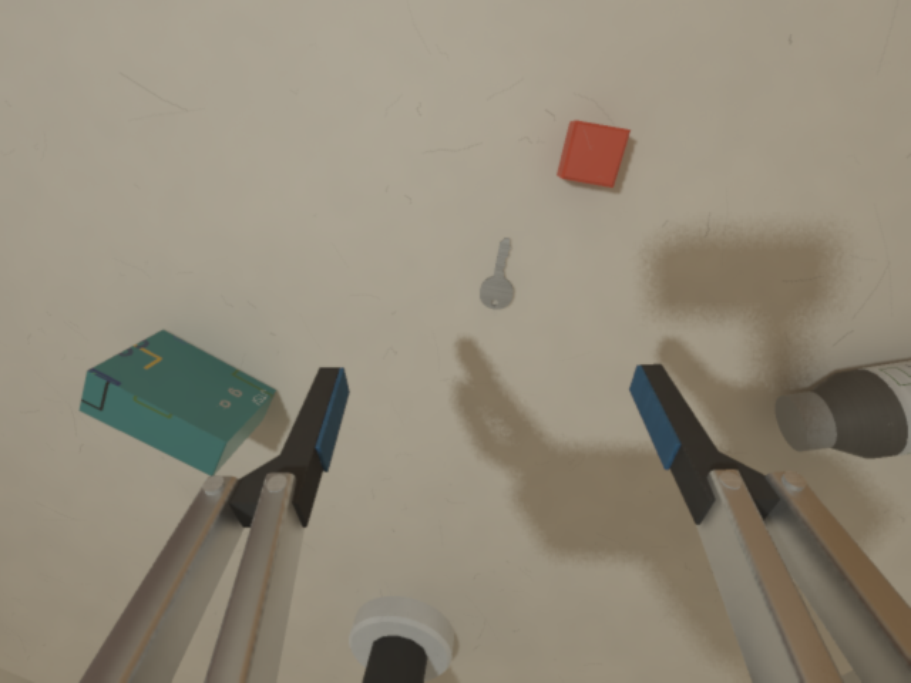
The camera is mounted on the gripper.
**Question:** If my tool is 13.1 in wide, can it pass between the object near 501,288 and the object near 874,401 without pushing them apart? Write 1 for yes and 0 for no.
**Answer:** 0

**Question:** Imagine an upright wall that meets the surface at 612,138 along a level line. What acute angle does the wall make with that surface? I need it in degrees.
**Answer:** 90

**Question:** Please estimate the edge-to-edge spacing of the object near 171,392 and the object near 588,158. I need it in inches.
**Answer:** 8.6

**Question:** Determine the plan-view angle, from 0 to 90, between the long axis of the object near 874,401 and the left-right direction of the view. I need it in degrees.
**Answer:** 16

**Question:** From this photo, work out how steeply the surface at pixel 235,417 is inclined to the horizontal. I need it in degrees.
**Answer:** 90

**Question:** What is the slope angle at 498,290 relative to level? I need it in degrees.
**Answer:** 0

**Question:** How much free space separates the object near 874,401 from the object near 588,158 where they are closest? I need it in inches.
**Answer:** 5.8

